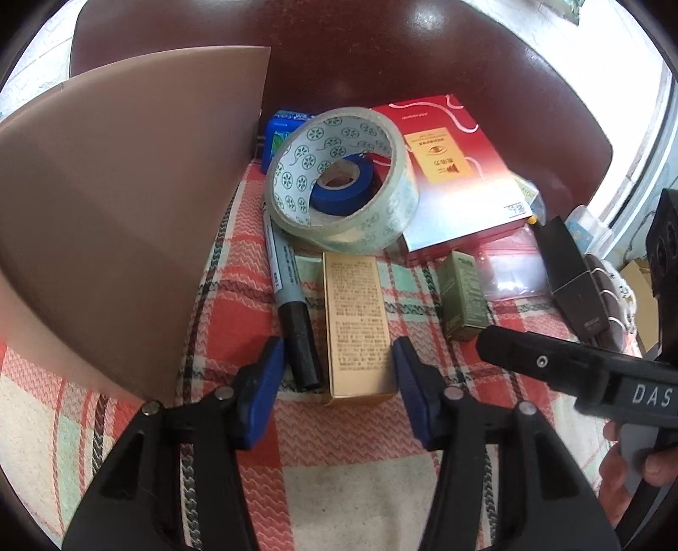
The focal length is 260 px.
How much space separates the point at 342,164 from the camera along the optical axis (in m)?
0.185

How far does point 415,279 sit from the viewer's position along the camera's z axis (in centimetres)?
18.1

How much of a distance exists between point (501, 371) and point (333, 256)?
0.453 feet

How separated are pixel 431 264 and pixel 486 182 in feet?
0.252

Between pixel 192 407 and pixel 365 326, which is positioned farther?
pixel 365 326

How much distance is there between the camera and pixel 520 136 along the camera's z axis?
0.235m

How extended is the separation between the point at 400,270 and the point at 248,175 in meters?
0.150

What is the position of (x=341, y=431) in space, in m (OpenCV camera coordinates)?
(0.001, 0.069, 0.103)

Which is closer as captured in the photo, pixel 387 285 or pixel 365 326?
pixel 365 326

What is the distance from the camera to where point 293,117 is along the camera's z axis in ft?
0.638

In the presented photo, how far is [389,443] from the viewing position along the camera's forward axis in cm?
10.3

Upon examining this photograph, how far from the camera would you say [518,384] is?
0.141 metres

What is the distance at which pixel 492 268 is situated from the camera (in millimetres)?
172

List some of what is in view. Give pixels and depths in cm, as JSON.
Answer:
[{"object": "checked cloth", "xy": [339, 444], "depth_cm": 9.8}, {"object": "smaller blue tape roll", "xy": [342, 187], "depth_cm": 18.3}, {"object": "red box", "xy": [457, 168], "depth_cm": 15.9}, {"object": "grey marker", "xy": [289, 293], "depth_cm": 12.8}]

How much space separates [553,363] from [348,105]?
26.0cm

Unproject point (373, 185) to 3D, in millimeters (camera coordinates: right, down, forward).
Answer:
(25, -68, 184)

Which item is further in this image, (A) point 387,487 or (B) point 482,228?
(B) point 482,228

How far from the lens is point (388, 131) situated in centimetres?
12.2
